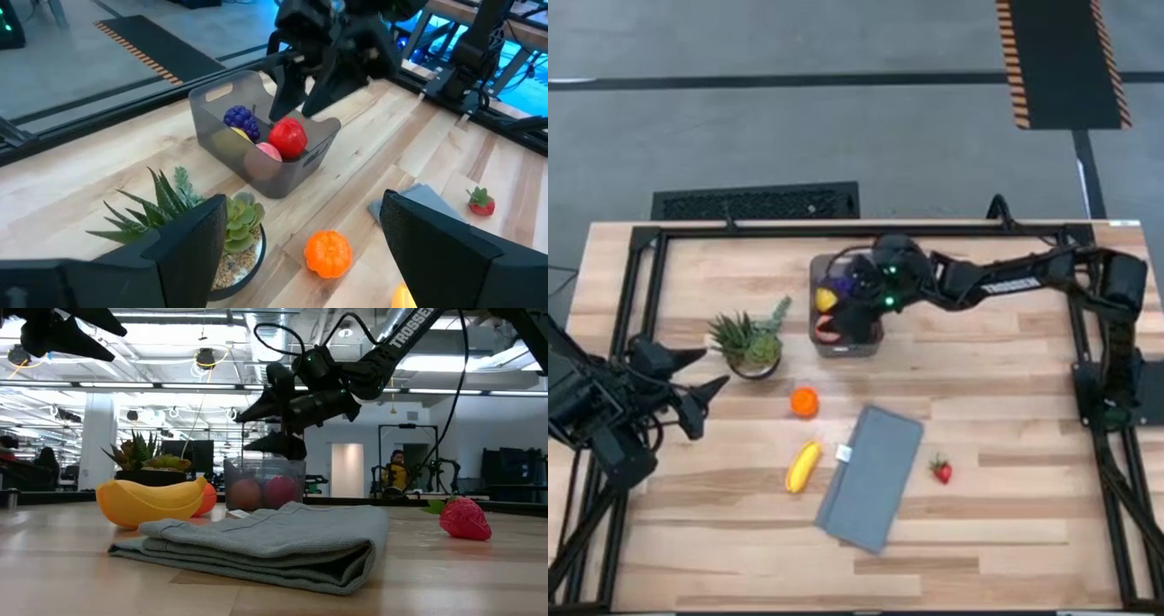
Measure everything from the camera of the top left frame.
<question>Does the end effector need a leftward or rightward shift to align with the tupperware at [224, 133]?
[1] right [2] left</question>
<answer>[2]</answer>
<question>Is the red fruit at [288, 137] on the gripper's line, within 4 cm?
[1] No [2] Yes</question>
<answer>[1]</answer>
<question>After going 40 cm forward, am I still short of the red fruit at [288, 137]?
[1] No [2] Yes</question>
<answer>[1]</answer>
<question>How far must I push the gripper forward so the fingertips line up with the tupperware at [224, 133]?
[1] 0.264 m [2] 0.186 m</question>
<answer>[1]</answer>
